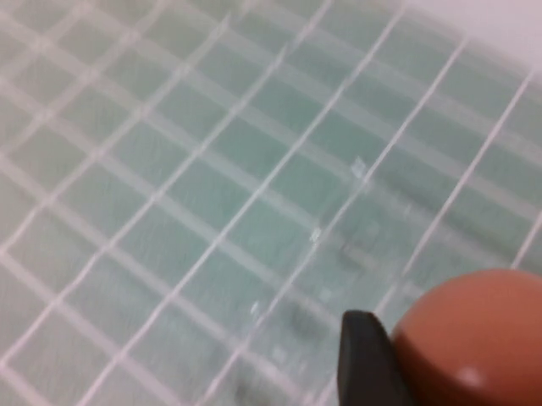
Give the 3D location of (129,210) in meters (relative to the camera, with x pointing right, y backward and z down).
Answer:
(-0.083, -0.306, -0.002)

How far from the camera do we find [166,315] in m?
0.277

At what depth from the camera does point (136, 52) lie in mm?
358

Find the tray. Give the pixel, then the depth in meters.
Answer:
[339,255], 0.291 meters

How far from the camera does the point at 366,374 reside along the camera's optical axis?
87 millimetres

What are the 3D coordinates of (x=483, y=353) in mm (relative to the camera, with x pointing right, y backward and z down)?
(38, -92, 25)

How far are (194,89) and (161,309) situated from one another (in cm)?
15.0

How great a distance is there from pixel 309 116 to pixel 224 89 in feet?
0.197

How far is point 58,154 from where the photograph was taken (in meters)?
0.324

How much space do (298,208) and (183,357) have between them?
0.106m

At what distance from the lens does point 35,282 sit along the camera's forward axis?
0.941 ft

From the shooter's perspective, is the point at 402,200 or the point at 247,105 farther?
the point at 247,105

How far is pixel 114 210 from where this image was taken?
1.004 feet

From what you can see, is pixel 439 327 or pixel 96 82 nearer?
pixel 439 327

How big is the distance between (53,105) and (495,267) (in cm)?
29.0

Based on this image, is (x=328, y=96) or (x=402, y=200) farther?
(x=328, y=96)

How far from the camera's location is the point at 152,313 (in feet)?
0.911

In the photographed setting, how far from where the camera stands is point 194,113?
33.6 centimetres

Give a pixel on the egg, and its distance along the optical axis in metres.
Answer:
(474, 339), 0.094 metres
